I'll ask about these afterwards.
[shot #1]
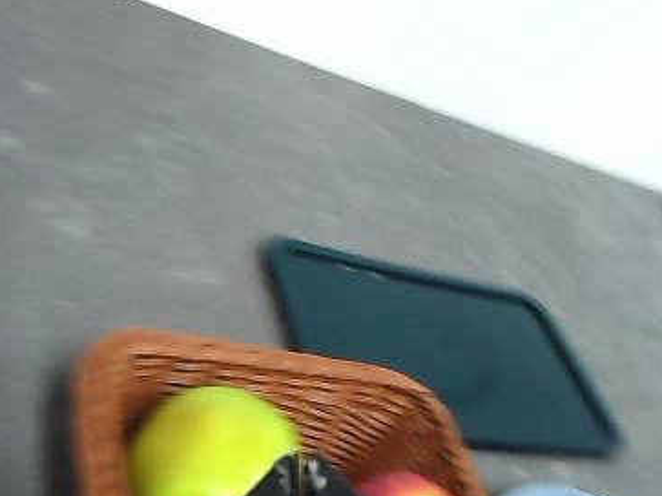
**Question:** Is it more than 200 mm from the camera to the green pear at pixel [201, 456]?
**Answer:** yes

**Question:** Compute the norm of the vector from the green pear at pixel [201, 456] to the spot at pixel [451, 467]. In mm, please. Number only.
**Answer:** 148

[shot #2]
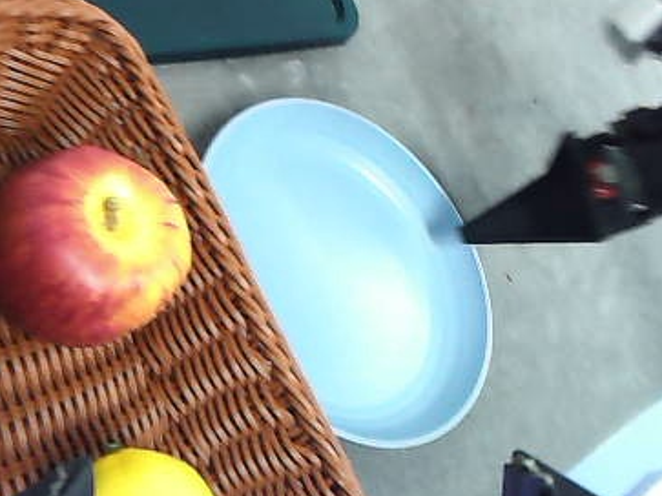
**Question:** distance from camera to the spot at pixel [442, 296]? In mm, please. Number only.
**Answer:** 512

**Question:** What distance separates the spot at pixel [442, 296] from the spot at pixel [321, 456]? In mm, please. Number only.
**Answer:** 204

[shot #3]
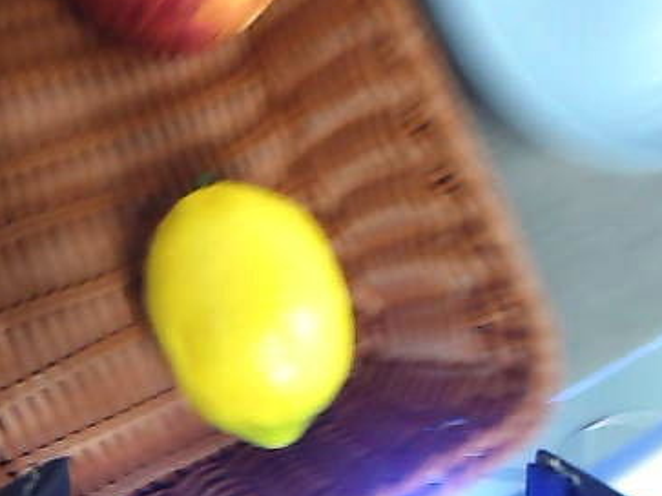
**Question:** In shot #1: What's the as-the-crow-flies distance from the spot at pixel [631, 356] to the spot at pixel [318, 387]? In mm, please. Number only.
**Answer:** 413

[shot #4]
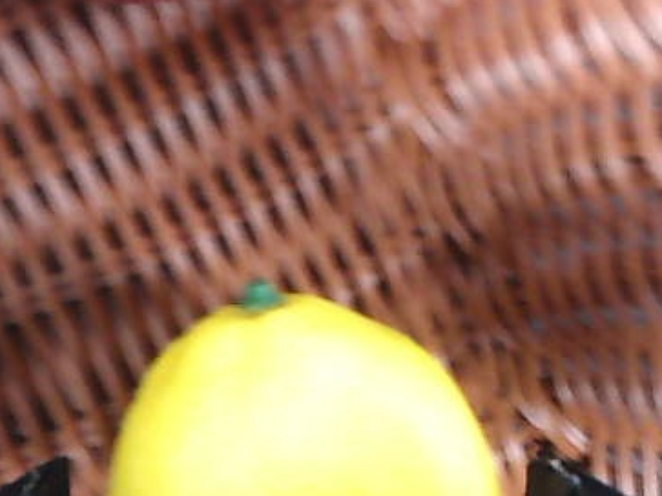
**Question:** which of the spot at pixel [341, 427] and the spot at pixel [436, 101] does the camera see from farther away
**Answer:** spot at pixel [436, 101]

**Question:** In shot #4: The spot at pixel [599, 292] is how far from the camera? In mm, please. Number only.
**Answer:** 139

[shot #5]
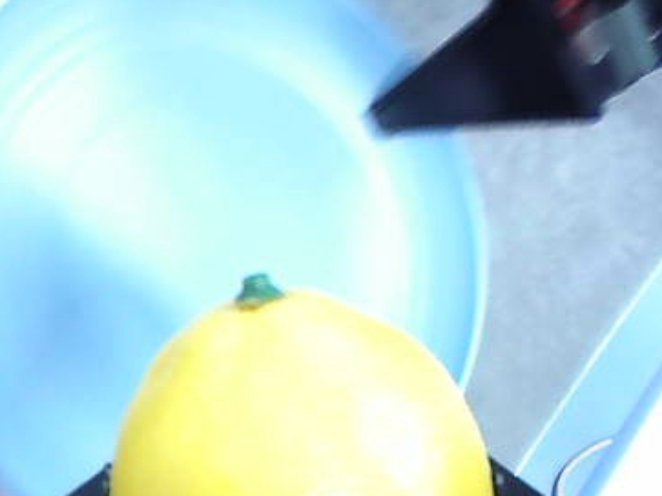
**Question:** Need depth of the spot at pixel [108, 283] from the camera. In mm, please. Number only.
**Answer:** 283

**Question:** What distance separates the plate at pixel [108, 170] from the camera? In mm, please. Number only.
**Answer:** 287

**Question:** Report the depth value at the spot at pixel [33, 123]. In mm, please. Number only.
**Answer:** 274

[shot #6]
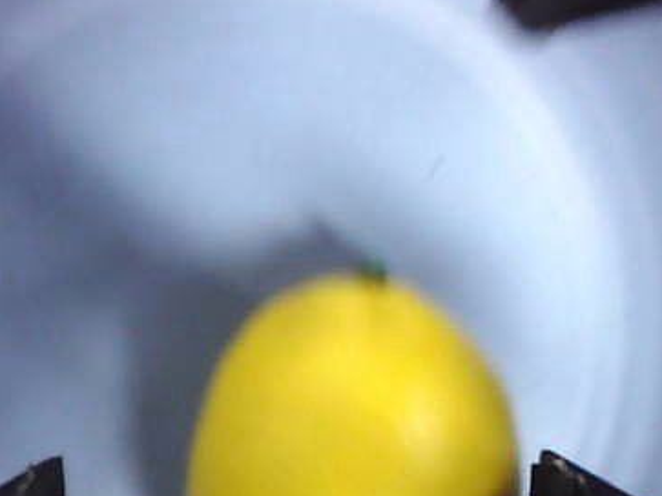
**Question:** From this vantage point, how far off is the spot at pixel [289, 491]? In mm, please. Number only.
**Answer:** 142

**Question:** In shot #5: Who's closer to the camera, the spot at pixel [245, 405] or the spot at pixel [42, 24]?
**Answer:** spot at pixel [245, 405]

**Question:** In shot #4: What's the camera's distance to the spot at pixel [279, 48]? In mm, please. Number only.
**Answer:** 147

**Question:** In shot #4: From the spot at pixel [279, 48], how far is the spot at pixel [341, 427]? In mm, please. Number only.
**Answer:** 72

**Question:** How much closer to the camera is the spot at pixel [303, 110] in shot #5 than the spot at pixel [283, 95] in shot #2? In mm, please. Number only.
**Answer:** 200

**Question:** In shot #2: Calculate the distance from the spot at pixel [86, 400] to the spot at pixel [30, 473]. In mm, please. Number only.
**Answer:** 38

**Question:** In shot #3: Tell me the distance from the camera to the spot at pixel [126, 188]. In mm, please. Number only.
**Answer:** 271

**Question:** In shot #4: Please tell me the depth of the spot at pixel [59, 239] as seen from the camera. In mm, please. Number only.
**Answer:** 143

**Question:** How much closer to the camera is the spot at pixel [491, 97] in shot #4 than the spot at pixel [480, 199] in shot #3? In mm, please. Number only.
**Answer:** 130

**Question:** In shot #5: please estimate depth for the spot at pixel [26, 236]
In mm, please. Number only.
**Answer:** 278

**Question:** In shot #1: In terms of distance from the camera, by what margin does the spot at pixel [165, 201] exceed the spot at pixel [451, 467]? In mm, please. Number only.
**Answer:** 150

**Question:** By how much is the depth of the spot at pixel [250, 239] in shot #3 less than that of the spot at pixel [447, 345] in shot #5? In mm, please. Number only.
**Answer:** 76

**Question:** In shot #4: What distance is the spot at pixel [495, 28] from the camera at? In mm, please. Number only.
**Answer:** 131

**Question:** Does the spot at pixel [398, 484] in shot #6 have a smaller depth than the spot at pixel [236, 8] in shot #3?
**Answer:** yes

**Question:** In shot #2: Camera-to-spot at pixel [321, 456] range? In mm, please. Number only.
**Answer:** 328

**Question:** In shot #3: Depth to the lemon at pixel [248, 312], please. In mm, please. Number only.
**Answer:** 225

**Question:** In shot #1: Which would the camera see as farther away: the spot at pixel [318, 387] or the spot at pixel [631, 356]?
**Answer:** spot at pixel [631, 356]

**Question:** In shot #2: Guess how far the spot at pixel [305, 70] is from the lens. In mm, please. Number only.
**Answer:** 526

